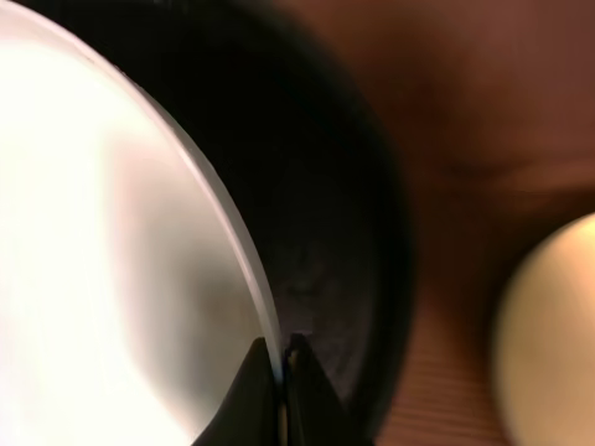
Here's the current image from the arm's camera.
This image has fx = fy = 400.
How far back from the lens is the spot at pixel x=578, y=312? 0.275m
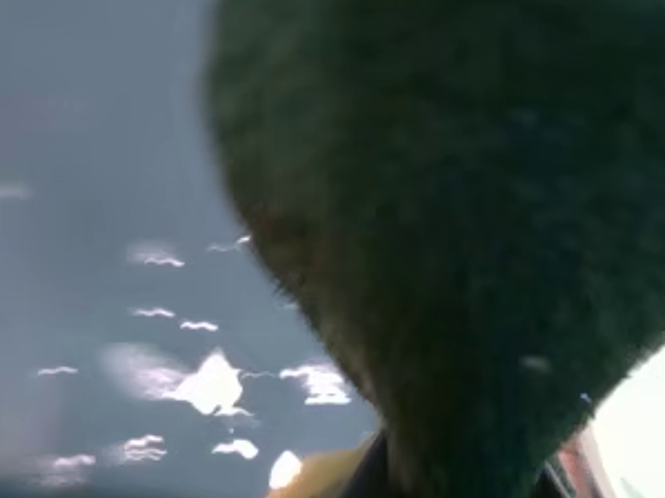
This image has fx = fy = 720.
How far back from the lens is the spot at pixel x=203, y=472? 0.266m
